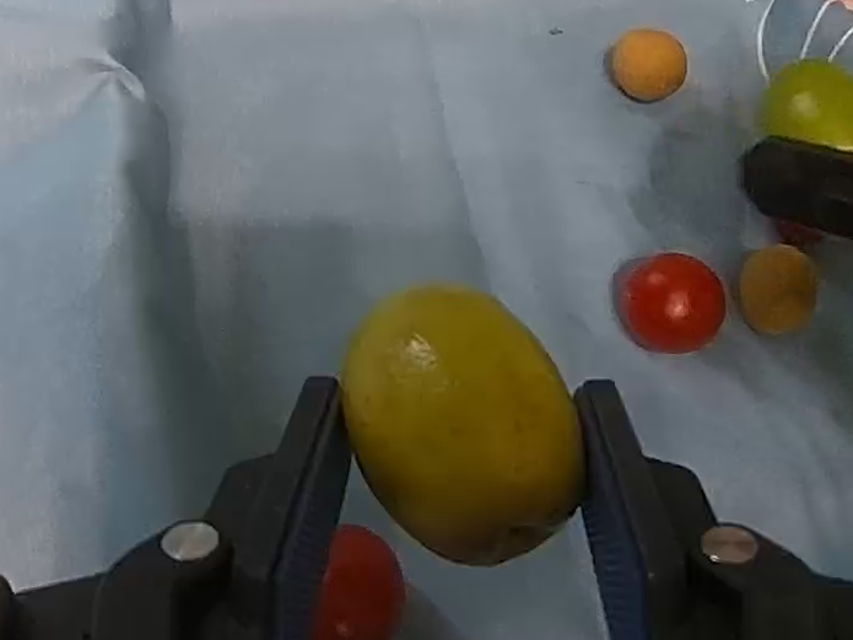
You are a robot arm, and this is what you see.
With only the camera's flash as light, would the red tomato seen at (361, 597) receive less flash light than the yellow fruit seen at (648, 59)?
no
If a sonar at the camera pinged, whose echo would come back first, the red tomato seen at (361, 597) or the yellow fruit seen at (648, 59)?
the red tomato
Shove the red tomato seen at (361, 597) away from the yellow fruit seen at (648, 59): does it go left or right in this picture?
left
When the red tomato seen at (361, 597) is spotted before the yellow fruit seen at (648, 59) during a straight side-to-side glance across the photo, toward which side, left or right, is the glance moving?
right
